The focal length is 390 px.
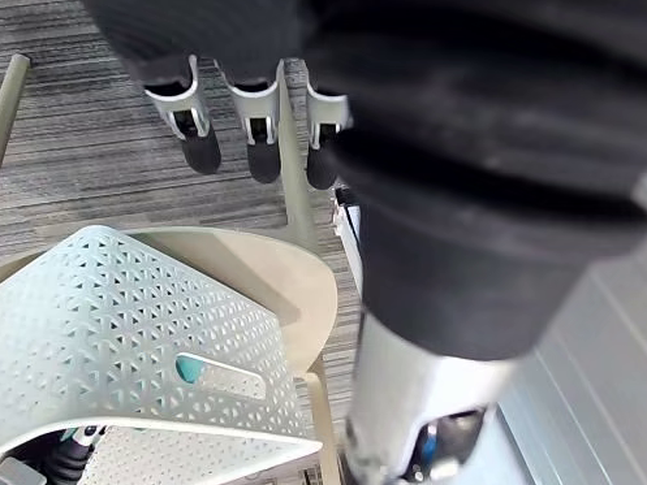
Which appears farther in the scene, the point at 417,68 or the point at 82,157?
the point at 82,157

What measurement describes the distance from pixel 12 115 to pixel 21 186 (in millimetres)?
284

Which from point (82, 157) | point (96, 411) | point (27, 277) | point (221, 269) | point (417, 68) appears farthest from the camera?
point (82, 157)

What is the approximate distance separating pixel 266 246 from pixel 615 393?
30.8 centimetres

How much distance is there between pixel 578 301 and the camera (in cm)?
34.8

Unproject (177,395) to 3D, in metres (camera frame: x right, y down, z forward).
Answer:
(-0.092, 0.096, 0.241)

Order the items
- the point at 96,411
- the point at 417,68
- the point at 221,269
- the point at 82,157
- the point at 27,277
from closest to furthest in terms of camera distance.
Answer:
the point at 417,68, the point at 96,411, the point at 27,277, the point at 221,269, the point at 82,157

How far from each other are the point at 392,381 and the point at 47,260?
0.264 m

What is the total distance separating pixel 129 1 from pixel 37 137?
724mm

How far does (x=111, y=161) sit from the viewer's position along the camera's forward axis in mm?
691

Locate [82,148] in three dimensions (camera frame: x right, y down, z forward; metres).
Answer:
(-0.414, -0.161, 0.658)

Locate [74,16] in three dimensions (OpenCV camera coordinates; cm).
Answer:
(-33.1, -30.1, 51.1)

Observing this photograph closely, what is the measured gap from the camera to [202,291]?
31.3 cm

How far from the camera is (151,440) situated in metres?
0.419

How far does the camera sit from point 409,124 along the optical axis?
62mm

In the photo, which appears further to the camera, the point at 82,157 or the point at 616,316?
the point at 82,157

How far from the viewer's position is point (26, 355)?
221 mm

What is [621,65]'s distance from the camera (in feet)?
0.169

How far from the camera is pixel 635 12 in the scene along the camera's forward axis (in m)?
0.048

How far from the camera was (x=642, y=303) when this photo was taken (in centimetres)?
28.4

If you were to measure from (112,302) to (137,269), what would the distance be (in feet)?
0.110

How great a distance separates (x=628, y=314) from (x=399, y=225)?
12.43 inches

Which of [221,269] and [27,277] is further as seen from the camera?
[221,269]
